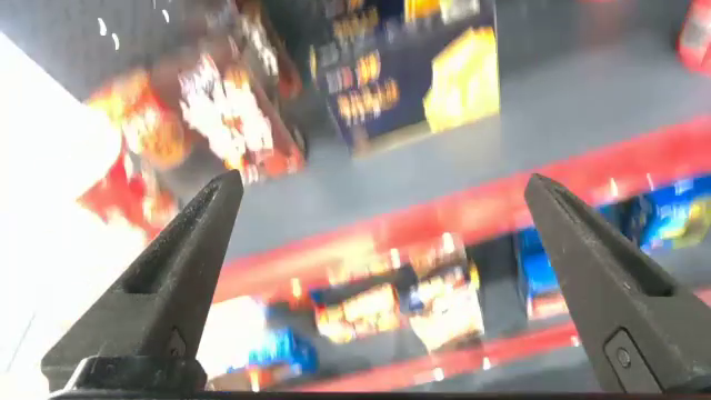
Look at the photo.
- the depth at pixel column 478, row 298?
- It's roughly 56.2 centimetres from the lens.
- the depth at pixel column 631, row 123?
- It's roughly 30.5 centimetres from the lens.
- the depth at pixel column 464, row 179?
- It's roughly 32.9 centimetres from the lens.
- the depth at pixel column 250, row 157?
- It's roughly 40.7 centimetres from the lens.
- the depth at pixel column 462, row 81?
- It's roughly 34.2 centimetres from the lens.
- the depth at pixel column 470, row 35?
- It's roughly 31.0 centimetres from the lens.
